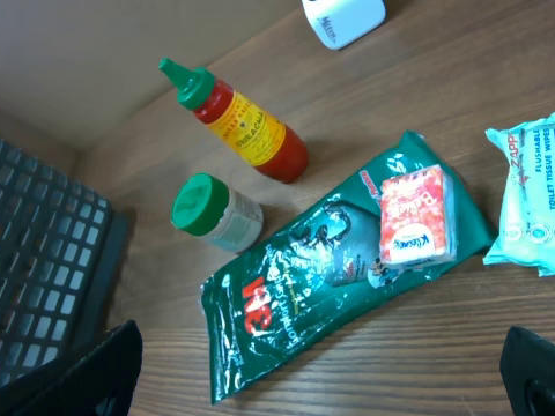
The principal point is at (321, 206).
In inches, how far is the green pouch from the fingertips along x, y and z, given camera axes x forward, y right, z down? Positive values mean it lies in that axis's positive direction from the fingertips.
10.0, -0.5, 1.3
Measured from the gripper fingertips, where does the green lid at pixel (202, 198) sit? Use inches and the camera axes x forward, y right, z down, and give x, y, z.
11.3, -4.8, -1.7
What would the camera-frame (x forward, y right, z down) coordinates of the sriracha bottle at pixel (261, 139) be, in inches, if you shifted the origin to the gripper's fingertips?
11.5, -2.4, -4.1
